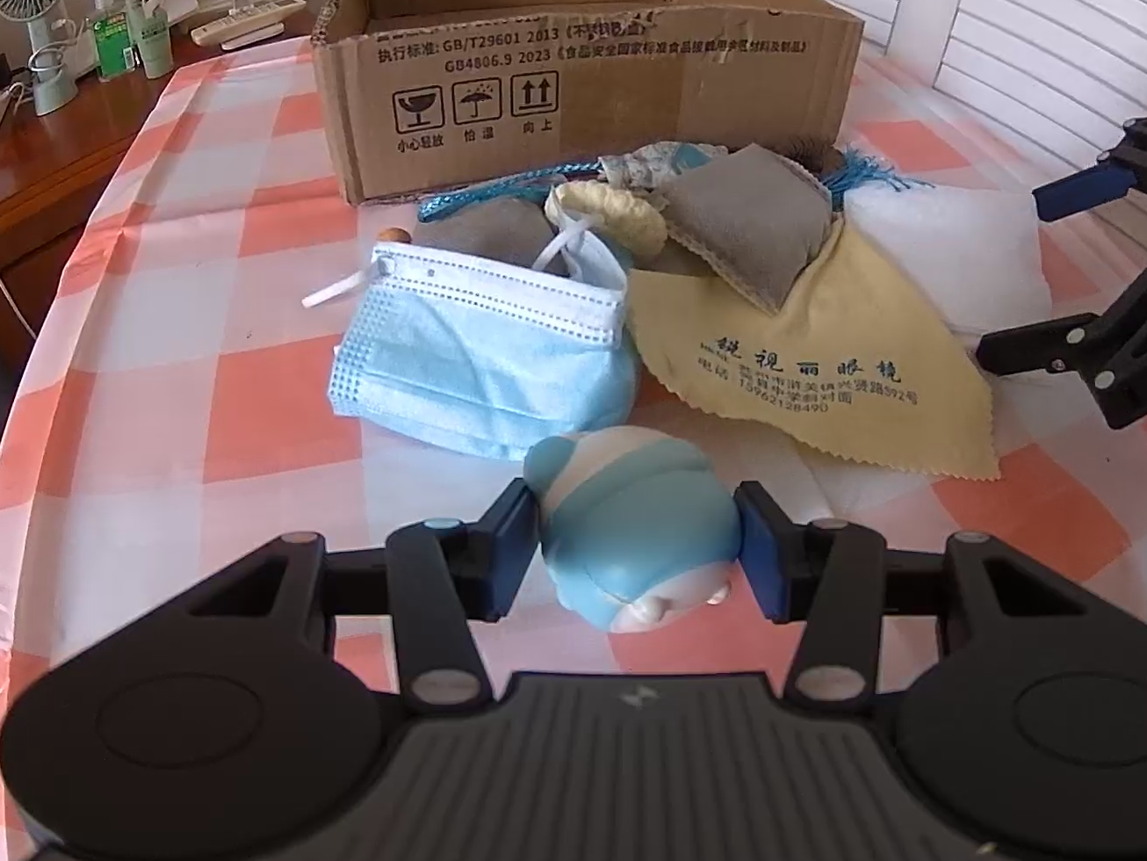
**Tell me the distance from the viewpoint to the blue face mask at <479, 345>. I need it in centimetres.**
17.8cm

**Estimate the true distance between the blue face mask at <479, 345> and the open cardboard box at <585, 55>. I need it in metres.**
0.137m

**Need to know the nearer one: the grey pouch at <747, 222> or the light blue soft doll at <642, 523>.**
the light blue soft doll

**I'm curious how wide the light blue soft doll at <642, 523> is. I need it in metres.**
0.039m

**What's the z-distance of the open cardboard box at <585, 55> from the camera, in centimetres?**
24.7cm

